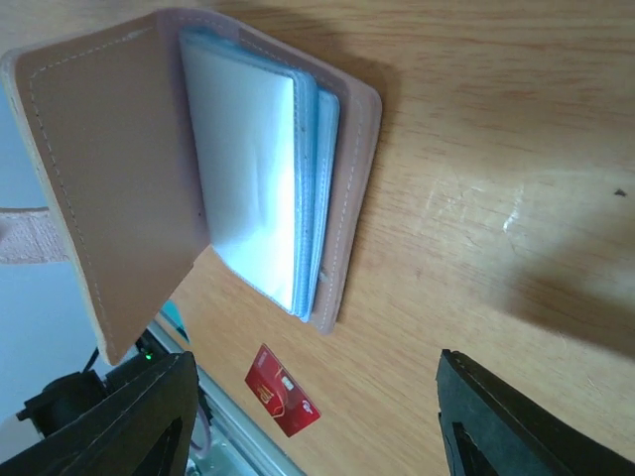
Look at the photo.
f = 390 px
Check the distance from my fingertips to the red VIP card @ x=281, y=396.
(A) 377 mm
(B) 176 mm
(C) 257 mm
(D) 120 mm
B
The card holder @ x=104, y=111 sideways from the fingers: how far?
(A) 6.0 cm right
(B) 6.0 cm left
B
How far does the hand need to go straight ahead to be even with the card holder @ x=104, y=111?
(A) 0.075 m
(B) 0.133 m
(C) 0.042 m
C
